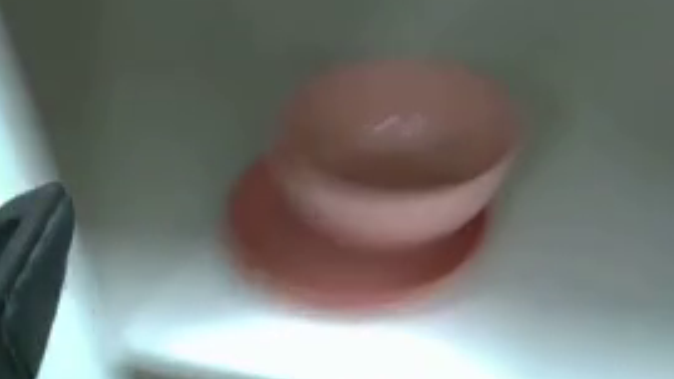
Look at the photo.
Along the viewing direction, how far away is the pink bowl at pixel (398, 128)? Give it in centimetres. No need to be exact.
About 51 cm
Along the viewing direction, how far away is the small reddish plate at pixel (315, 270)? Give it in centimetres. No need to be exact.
About 46 cm
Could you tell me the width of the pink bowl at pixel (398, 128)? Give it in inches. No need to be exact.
About 5 in
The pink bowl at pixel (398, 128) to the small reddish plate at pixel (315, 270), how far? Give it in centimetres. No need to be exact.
About 11 cm
